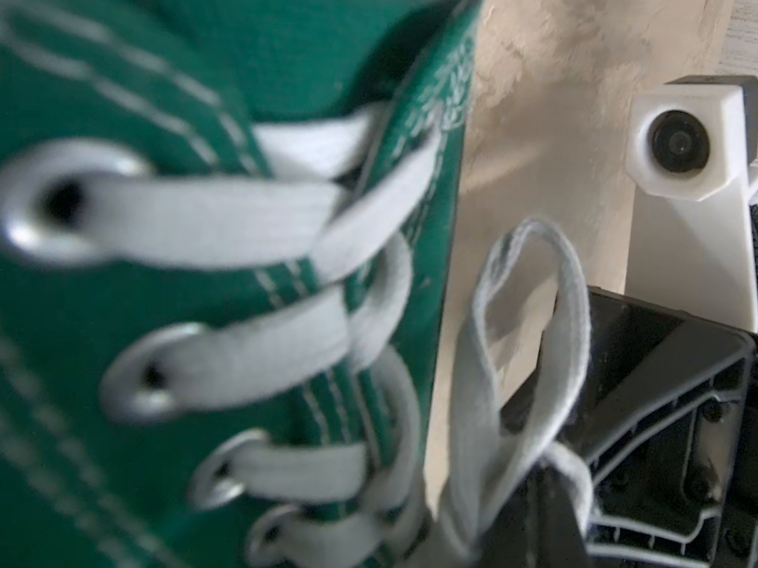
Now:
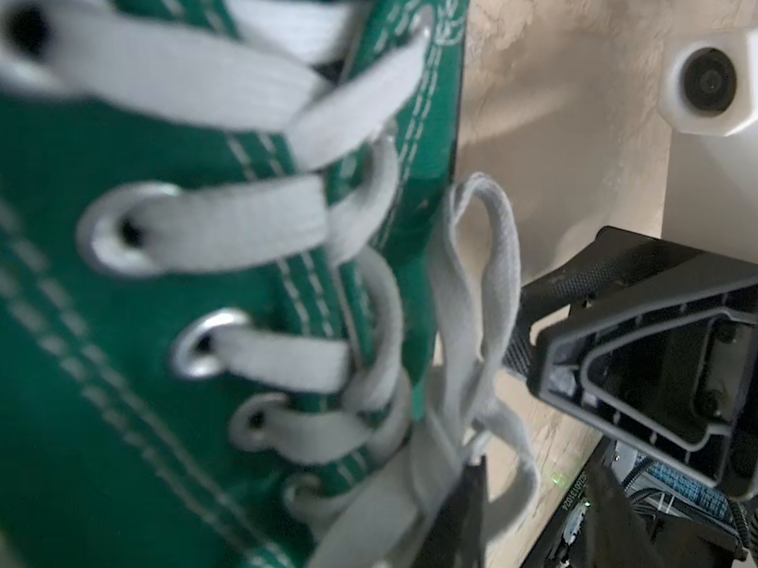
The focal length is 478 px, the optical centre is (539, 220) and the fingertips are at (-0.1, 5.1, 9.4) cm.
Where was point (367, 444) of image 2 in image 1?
[386, 541]
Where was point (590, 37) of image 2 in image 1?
[575, 86]
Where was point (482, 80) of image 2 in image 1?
[474, 137]
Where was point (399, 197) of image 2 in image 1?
[412, 289]
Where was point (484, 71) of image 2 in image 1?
[475, 129]
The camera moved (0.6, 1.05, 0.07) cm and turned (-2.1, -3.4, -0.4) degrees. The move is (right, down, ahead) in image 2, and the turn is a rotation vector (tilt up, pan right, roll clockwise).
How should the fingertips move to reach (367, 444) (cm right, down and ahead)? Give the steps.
Match in image 1: (386, 541)
Lens distortion: small
Without the rotation = (386, 541) rotated by (2.1, 3.4, 0.4) degrees = (418, 510)
Shift in y = 510 - 444 = 66 px
Pixels from centre = 510 - 220 = 290 px
Depth = (focal length * move down - pixels from centre * move ahead) / shift = (478 * 1.05 - 290 * 0.07) / 66 = (501.9 - 20.3) / 66 = 481.6 / 66 = 7.3 cm
Right of the camera: about -2.6 cm
Down from the camera: about 3.2 cm
From the fingertips = (right, down, depth) - fingertips = (-2.6, 3.2, 7.3) - (-0.1, 5.1, 9.4) = (-2.5, -1.9, -2.1) cm
Would closing now pinch that exact spot? no
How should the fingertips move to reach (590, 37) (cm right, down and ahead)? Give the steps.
Match in image 1: (575, 86)
Lens distortion: small, but non-square pixels can throw off triangulation
Depth by eye: about 19.8 cm
Right of the camera: about 2.1 cm
Down from the camera: about -7.1 cm
From the fingertips = (right, down, depth) - fingertips = (2.1, -7.1, 19.8) - (-0.1, 5.1, 9.4) = (2.2, -12.2, 10.4) cm
Would closing now pinch that exact spot? no
